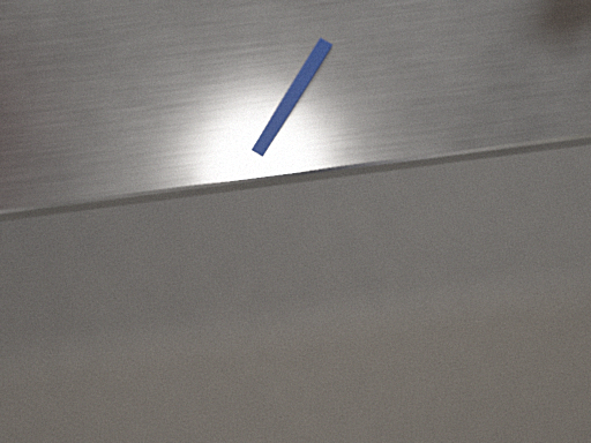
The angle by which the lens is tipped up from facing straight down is 5 deg.
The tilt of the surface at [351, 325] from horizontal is 0 deg.
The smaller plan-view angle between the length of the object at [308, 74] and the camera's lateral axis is 59 deg.
